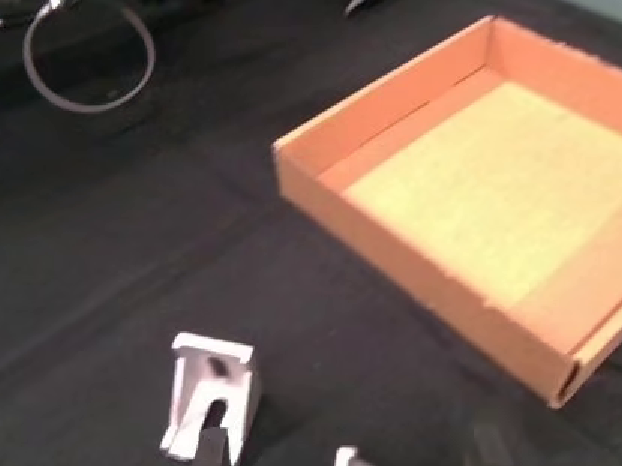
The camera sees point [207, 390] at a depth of 27 cm.
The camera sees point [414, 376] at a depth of 28 cm.
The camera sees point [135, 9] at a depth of 54 cm.
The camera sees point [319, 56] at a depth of 47 cm.
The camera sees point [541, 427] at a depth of 26 cm.
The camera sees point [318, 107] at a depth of 43 cm.
